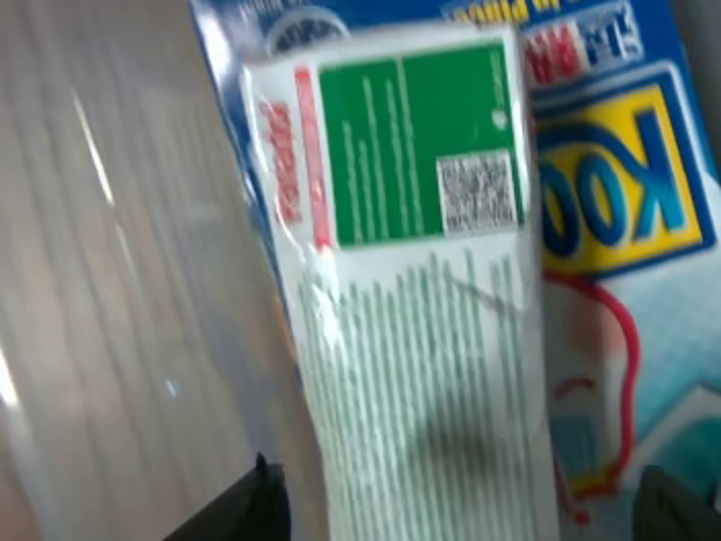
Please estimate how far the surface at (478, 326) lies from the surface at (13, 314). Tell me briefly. Estimated: 0.150 metres.
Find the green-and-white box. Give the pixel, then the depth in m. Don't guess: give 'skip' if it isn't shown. (416, 322), 0.122 metres
